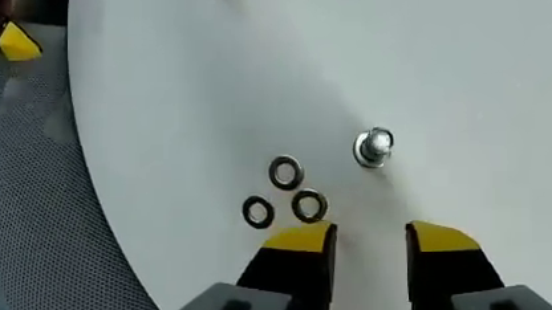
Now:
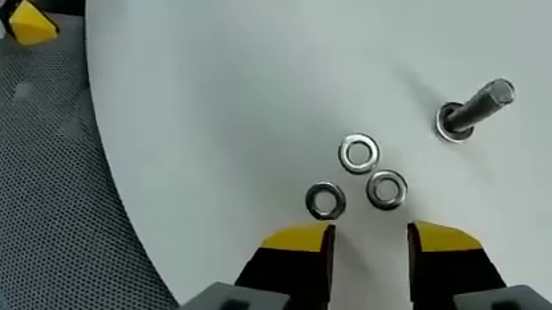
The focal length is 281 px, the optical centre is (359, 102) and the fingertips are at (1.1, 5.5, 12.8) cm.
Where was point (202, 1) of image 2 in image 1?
[164, 24]
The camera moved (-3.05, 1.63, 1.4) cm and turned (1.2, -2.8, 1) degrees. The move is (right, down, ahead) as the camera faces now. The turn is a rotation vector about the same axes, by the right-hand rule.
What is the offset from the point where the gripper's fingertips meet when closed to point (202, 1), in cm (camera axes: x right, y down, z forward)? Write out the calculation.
Same point in image 1: (164, 24)
Lens distortion: significant, but it mostly cancels in the depth
Corrected for the turn = (164, 24) rotated by (-1.2, 2.8, -1) degrees = (183, 36)
Parallax in y = 36 - 1 = 35 px
Pixels from centre = 36 - 102 = -66 px
Depth = (focal length * move down - pixels from centre * move ahead) / parallax = (281 * 1.63 - (-66) * 1.4) / 35 = (458.03 - (-92.4)) / 35 = 550.43 / 35 = 15.7 cm
Right of the camera: about -10.4 cm
Down from the camera: about -6.7 cm
Offset = (right, down, depth) - fingertips = (-10.4, -6.7, 15.7) - (1.1, 5.5, 12.8) = (-11.5, -12.2, 2.9) cm
Between the fingers? no
